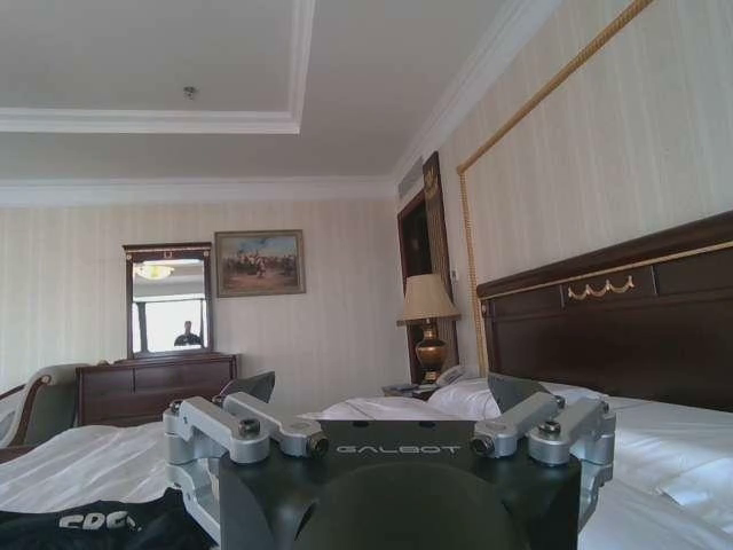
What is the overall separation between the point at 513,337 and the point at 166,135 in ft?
8.814

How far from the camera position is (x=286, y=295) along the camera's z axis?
13.398ft

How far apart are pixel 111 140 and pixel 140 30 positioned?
114.6cm

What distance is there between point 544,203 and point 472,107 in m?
0.987

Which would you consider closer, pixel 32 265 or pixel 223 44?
pixel 223 44

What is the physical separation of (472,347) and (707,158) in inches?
70.43

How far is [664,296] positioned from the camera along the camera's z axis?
136.8cm

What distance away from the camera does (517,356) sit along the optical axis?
2.256 metres

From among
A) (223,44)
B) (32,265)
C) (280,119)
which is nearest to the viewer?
(223,44)

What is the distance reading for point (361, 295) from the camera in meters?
4.218

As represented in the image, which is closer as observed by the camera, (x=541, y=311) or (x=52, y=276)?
(x=541, y=311)

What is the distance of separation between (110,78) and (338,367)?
109.21 inches

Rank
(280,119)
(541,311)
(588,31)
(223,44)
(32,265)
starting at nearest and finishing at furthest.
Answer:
(588,31) → (541,311) → (223,44) → (280,119) → (32,265)

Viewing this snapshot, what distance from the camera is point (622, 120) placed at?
156.2 cm

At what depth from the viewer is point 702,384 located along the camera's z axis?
1261 millimetres

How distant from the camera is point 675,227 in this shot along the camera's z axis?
1310mm

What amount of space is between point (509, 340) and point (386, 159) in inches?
88.23

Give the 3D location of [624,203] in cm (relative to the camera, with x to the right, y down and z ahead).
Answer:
(92.4, -26.5, 156.9)

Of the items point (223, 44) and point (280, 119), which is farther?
point (280, 119)

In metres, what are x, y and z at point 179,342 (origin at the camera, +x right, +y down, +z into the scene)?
(-1.563, 0.544, 3.819)

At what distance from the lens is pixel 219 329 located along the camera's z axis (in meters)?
3.927

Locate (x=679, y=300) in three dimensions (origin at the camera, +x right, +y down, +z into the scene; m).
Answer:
(0.941, 0.066, 1.320)

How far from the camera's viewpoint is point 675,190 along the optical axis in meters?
1.368
